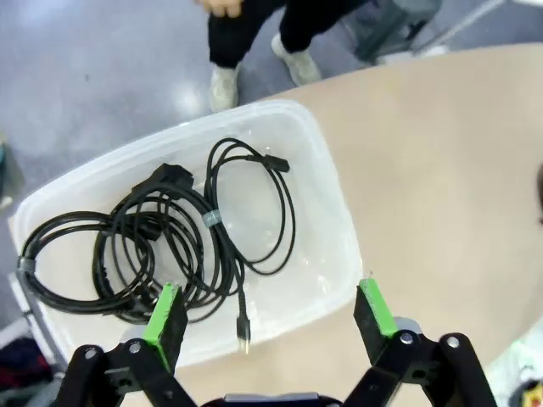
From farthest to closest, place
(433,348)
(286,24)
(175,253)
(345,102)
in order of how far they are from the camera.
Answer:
1. (286,24)
2. (345,102)
3. (175,253)
4. (433,348)

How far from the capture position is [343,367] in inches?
16.19

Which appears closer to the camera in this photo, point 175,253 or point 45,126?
point 175,253

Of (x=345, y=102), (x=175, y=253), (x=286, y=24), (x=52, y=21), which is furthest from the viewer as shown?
(x=52, y=21)

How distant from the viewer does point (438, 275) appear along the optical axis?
1.386 ft

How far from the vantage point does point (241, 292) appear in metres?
0.262

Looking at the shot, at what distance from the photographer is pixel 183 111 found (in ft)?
3.929

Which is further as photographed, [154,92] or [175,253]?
[154,92]

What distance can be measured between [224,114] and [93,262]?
236 mm

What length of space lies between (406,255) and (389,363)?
1.206ft

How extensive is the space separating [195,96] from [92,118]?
479mm

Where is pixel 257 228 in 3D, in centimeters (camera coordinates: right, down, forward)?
(-1.7, 2.4, 37.5)

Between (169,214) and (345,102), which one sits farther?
(345,102)

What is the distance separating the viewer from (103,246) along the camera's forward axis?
335 millimetres

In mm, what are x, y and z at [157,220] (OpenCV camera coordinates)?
(-133, 13, 343)

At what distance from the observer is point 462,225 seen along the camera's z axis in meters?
0.424

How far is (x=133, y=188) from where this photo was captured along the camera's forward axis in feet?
1.054

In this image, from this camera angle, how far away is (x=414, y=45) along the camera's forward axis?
130.3 centimetres

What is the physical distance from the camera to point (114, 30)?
1144mm

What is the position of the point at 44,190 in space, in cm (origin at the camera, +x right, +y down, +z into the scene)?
(-22.2, -1.8, 24.4)

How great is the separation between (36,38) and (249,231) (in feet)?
5.547

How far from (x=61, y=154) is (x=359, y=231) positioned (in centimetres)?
132.4

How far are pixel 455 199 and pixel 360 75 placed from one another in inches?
9.40
